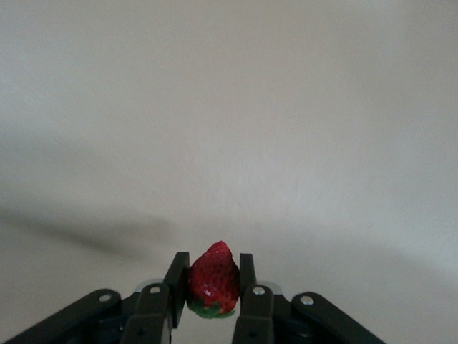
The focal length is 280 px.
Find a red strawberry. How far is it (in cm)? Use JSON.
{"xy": [213, 282], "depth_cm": 13.2}
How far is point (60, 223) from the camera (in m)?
0.218
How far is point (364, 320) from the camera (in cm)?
31.2
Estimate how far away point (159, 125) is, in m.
0.238
